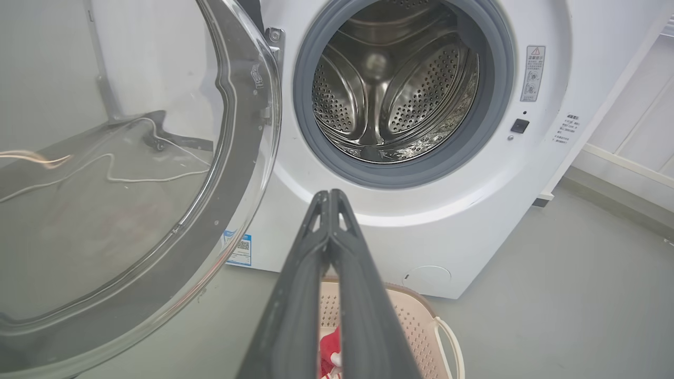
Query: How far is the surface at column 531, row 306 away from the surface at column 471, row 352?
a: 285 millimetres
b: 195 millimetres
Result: a: 285 millimetres
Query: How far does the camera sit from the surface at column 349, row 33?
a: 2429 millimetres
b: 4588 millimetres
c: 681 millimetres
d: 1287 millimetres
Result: c: 681 millimetres
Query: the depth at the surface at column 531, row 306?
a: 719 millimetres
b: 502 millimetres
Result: a: 719 millimetres
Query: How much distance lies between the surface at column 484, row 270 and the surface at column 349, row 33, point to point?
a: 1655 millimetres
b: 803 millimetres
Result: b: 803 millimetres
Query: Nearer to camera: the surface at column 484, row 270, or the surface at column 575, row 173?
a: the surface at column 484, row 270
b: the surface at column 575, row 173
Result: a: the surface at column 484, row 270
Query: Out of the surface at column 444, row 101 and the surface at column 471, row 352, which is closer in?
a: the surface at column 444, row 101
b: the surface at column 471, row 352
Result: b: the surface at column 471, row 352
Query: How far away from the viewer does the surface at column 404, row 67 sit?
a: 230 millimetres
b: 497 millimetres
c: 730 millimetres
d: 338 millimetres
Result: c: 730 millimetres
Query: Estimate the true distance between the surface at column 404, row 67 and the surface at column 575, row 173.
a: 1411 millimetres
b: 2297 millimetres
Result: a: 1411 millimetres
